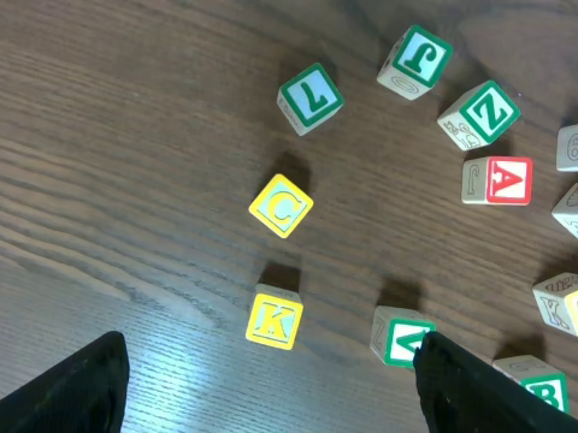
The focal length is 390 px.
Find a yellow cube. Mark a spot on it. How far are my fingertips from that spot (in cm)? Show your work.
Where the fingertips would meet: at (265, 355), depth ≈ 9.5 cm
Yellow cube: at (281, 206), depth ≈ 24.0 cm
Forward = object depth − fingertip depth = 24.0 − 9.5 = 14.5 cm
Right of the fingertips ≈ 0.8 cm
Down from the fingertips ≈ -4.0 cm
Straight-line distance = √(forward² + right² + down²) = √(14.5² + 0.8² + (-4.0)²) = 15.1 cm
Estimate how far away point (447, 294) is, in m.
0.276
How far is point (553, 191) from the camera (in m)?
0.277
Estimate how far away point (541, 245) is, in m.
0.278
